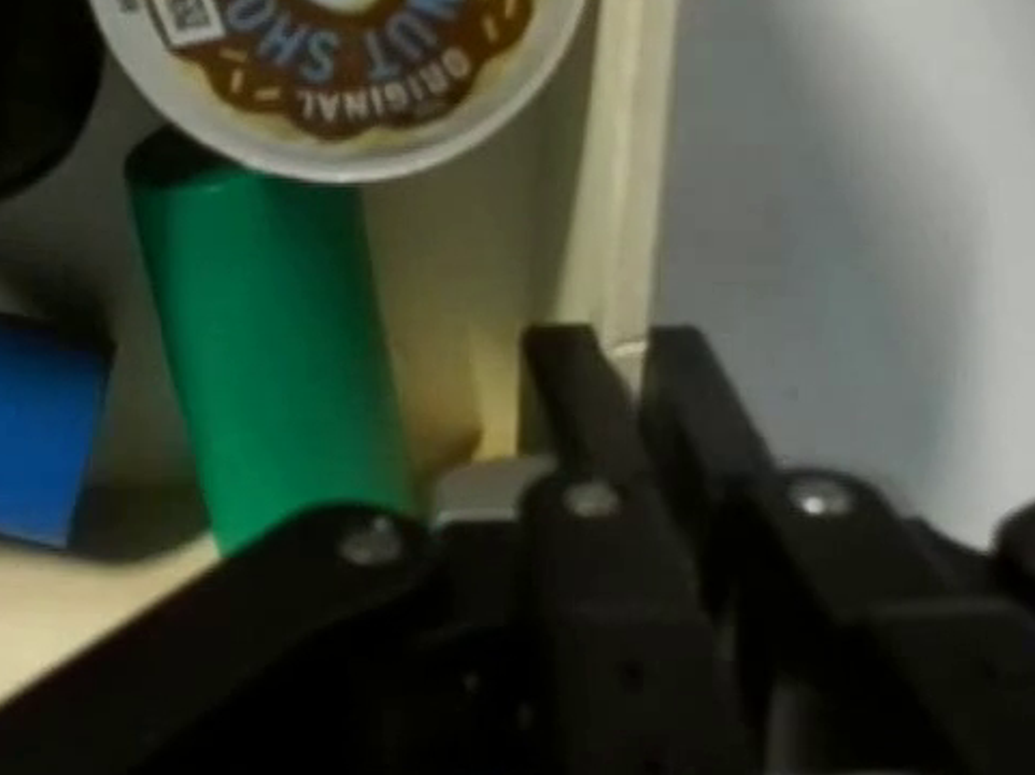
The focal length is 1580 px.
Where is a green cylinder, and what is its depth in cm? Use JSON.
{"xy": [252, 237], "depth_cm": 19.0}
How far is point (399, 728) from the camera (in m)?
0.12
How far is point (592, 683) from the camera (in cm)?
9.6
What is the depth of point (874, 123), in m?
0.24
